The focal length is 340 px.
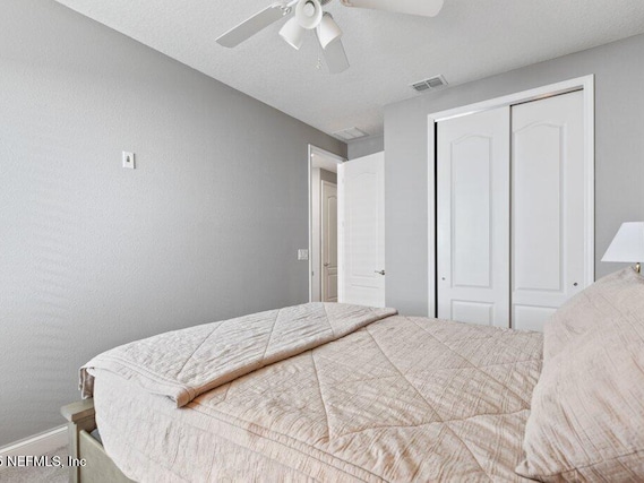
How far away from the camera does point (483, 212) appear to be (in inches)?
111

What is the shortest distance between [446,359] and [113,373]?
115 cm

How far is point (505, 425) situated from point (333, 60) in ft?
6.05

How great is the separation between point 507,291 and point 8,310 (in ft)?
10.7

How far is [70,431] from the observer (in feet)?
4.26

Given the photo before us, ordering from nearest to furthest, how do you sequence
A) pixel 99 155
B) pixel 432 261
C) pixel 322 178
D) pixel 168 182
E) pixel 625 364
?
pixel 625 364 → pixel 99 155 → pixel 168 182 → pixel 432 261 → pixel 322 178

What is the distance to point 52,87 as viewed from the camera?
6.18ft

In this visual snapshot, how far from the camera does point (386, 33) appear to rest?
7.20ft

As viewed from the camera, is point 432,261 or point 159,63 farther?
point 432,261

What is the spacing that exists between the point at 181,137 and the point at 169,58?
1.85 ft

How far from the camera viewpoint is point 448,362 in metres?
1.14

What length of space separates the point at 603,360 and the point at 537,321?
7.69ft

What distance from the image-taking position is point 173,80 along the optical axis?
249cm

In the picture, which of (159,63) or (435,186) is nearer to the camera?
(159,63)

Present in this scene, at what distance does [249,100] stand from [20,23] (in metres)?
1.62

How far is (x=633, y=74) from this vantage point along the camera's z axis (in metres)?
2.25

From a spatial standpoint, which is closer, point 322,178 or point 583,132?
point 583,132

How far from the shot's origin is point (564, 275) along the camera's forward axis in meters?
2.50

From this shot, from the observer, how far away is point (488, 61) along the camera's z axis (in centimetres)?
255

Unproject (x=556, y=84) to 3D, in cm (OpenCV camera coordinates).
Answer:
(173, -116, 249)

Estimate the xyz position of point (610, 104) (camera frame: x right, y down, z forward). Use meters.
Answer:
(1.98, -0.94, 2.31)

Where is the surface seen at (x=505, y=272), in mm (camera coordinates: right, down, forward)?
(1481, 247, 2720)

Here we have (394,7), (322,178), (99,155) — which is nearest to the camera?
(394,7)
